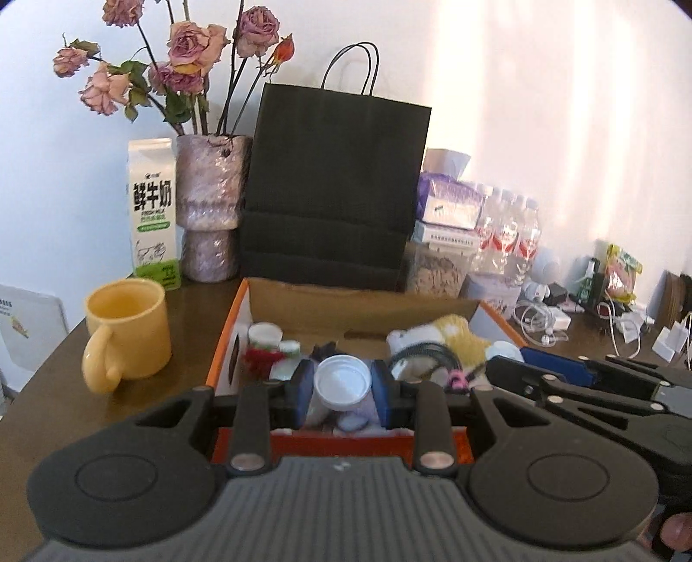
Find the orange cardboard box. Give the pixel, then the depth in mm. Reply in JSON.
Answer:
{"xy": [229, 342], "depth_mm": 278}

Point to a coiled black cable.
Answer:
(426, 355)

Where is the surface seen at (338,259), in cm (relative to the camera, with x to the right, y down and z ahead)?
(-0.7, -4.7, 50.9)

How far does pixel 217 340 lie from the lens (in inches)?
14.89

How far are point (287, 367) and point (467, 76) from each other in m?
0.597

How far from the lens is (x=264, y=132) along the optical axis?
1.389 ft

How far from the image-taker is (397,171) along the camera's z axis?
452 millimetres

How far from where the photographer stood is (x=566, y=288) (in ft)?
2.304

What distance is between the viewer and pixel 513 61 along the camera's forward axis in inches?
18.55

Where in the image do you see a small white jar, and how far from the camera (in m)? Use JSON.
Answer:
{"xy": [265, 334], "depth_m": 0.377}

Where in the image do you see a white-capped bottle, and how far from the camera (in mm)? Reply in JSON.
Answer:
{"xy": [343, 386], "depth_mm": 137}

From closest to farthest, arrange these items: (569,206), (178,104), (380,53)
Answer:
(178,104) → (380,53) → (569,206)

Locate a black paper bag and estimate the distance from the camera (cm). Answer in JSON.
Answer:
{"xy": [337, 186], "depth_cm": 46.4}

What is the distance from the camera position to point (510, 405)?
0.269ft

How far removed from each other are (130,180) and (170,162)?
64 millimetres

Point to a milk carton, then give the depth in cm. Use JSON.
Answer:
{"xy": [154, 212], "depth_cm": 40.2}

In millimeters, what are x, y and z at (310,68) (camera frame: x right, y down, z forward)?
(-58, -388, 472)

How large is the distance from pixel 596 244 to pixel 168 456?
37.41 inches

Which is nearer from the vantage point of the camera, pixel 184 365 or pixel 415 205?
pixel 184 365

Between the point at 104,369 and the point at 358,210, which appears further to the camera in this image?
the point at 358,210

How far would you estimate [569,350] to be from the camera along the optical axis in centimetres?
48.2

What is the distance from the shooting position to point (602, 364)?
0.156 m

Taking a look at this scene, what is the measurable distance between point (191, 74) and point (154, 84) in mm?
151
